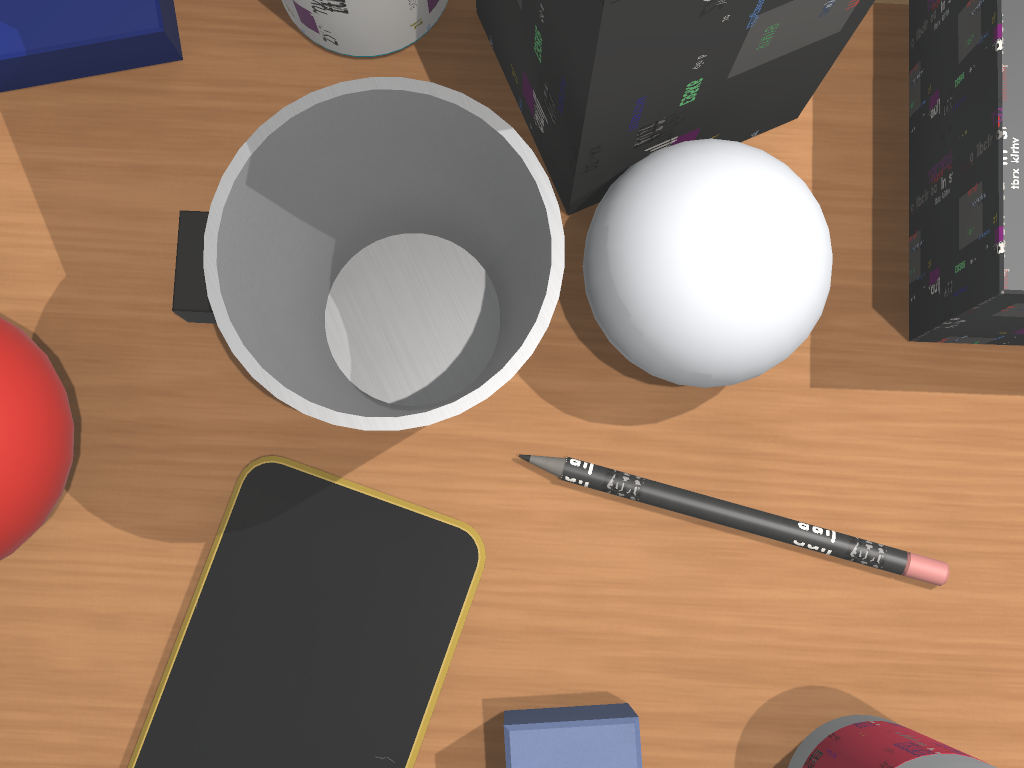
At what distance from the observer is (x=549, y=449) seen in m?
0.388

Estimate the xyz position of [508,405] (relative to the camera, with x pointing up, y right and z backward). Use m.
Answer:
(-0.006, -0.001, -0.390)

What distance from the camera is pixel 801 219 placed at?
1.103ft

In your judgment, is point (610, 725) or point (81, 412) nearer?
point (610, 725)

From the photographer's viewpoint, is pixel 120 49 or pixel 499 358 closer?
pixel 499 358

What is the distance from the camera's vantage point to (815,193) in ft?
1.305

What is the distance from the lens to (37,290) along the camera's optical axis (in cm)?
39.4

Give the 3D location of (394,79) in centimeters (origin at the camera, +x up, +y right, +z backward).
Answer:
(7.0, -2.7, -30.6)

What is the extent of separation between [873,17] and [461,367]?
6.49 inches

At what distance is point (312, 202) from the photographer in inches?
13.61

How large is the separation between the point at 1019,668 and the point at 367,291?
0.710ft

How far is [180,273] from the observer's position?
374 millimetres

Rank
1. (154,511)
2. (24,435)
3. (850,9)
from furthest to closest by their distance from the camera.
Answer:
(154,511)
(24,435)
(850,9)

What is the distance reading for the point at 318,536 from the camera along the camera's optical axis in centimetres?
37.7

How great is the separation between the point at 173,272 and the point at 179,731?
0.433 feet

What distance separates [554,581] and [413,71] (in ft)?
0.519

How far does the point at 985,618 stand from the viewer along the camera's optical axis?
382mm

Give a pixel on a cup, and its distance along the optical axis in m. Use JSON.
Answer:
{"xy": [384, 253], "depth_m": 0.391}
